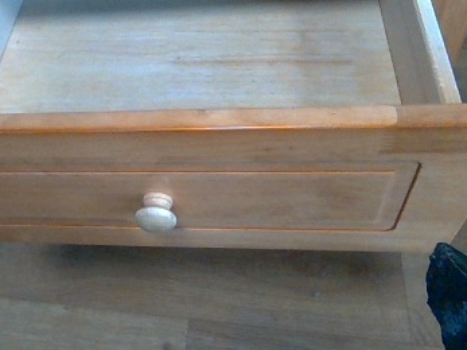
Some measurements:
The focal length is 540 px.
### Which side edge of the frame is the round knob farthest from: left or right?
Right.

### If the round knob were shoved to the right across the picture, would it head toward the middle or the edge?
The middle.

